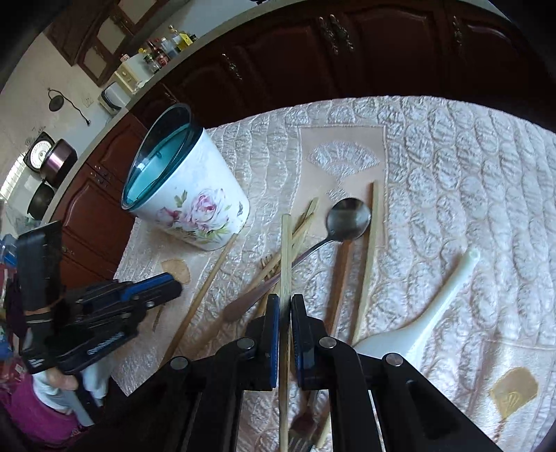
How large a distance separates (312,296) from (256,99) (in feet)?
2.903

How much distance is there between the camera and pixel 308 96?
67.4 cm

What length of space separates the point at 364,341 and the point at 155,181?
0.203m

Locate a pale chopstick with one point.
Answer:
[285, 250]

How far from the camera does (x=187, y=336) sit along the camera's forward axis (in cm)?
20.2

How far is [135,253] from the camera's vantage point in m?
0.329

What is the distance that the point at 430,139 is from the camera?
15.2 centimetres

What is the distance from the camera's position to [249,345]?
0.252 ft

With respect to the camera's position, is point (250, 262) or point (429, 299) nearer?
point (429, 299)

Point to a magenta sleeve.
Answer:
[38,410]

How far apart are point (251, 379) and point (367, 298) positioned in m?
0.113

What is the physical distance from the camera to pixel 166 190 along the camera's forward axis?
15.4cm

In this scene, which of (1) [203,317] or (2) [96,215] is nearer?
(1) [203,317]

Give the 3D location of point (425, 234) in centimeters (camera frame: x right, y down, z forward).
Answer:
(12.0, -1.1, 14.9)

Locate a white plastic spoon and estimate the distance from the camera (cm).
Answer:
[417, 330], 11.9 cm

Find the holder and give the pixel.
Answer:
[195, 205]

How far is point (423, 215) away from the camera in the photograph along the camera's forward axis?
154 mm

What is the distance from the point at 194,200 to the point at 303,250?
108 mm

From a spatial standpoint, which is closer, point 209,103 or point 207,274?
point 207,274

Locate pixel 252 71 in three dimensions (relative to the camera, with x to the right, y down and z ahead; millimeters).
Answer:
(-107, -676, 614)

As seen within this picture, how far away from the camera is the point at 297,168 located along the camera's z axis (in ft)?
0.767
